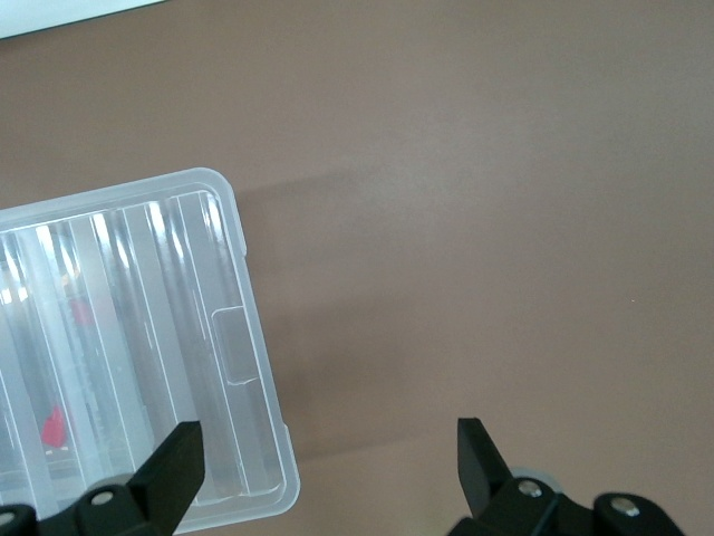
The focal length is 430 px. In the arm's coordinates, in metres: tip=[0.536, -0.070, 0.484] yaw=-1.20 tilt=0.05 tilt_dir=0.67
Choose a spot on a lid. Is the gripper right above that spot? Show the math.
Lid: at (132, 335)
Going straight down, the gripper lands at: (354, 288)
Gap right in the picture ≈ -0.245 m
Gap up in the picture ≈ -0.032 m
Picture right, in the arm's axes = (cos(yaw), sin(yaw)) = (cos(-1.20), sin(-1.20)) = (0.362, -0.932)
Picture up, in the arm's axes = (-sin(yaw), cos(yaw)) = (0.932, 0.362)
Move = gap right × picture right + gap up × picture up = -0.245 × (0.362, -0.932) + (-0.032) × (0.932, 0.362) = (-0.119, 0.217) m
New position = tip + move = (0.536, -0.070) + (-0.119, 0.217) = (0.417, 0.147) m
Length of the move = √((-0.119)² + 0.217²) = 0.247 m
Lined up (within 0.02 m)? 0.247 ≥ 0.02, so no
